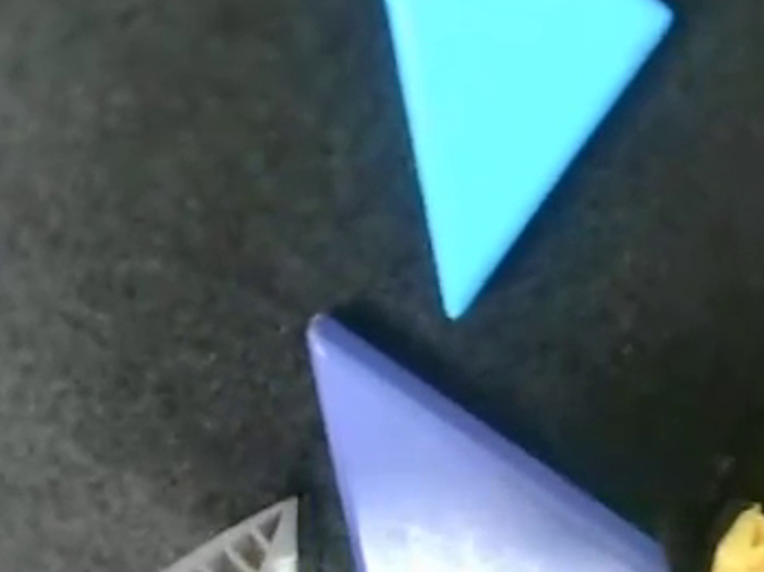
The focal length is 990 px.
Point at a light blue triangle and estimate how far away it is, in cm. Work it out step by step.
Location: (519, 31)
Edges: (404, 90), (656, 42)
Size in pixels = sqrt((656 - 404)^2 + (90 - 42)^2) = 257 px
Physical size: about 2.5 cm
Distance = focal length * physical size / size in pixels = 990 * 2.5 / 257 = 9.6 cm
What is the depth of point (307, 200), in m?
0.11
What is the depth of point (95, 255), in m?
0.11
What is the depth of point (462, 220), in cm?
10.3
